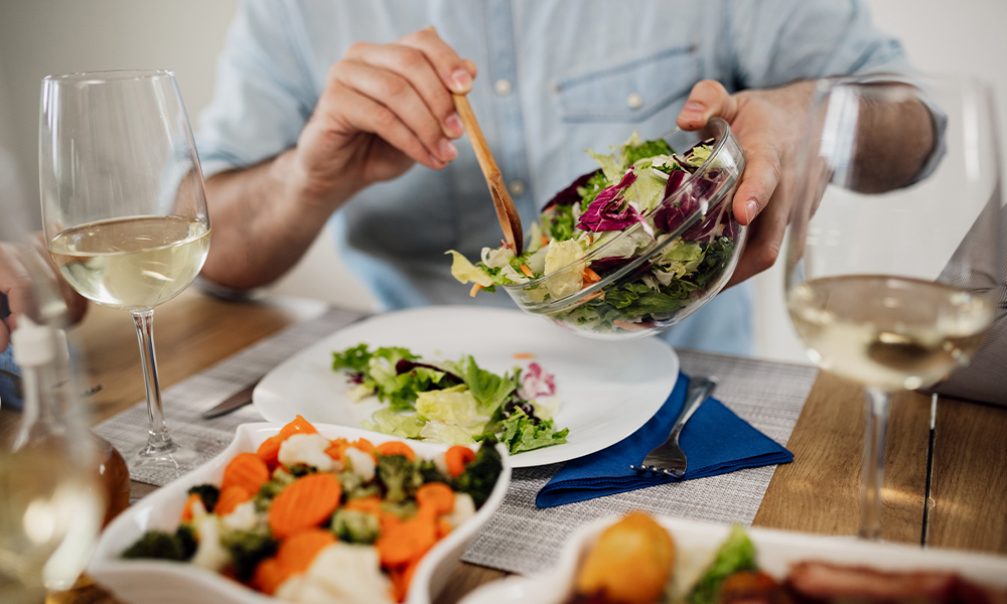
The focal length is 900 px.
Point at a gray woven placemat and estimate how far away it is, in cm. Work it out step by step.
Pixel: (686, 498)
Edges: (471, 562), (816, 374)
Size in pixels = √((816 − 471)² + (562 − 374)²) = 393 px
Physical size ≈ 22.1 cm
Depth = focal length × physical size / size in pixels = 900 × 22.1 / 393 = 50.6 cm
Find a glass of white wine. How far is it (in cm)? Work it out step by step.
Pixel: (124, 206)
Edges: (103, 73), (169, 469)
Size in pixels = √((169 − 103)² + (469 − 73)²) = 401 px
Physical size ≈ 22.2 cm
Depth = focal length × physical size / size in pixels = 900 × 22.2 / 401 = 49.8 cm
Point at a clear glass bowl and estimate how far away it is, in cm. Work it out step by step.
Pixel: (638, 273)
Edges: (564, 327), (743, 168)
Size in pixels = √((743 − 564)² + (327 − 168)²) = 239 px
Physical size ≈ 14.3 cm
Depth = focal length × physical size / size in pixels = 900 × 14.3 / 239 = 53.8 cm
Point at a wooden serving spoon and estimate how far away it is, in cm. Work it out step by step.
Pixel: (489, 174)
Edges: (431, 25), (520, 253)
Size in pixels = √((520 − 431)² + (253 − 25)²) = 245 px
Physical size ≈ 17.5 cm
Depth = focal length × physical size / size in pixels = 900 × 17.5 / 245 = 64.3 cm
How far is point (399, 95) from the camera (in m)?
0.696
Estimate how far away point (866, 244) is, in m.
0.370
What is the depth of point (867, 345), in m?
0.364
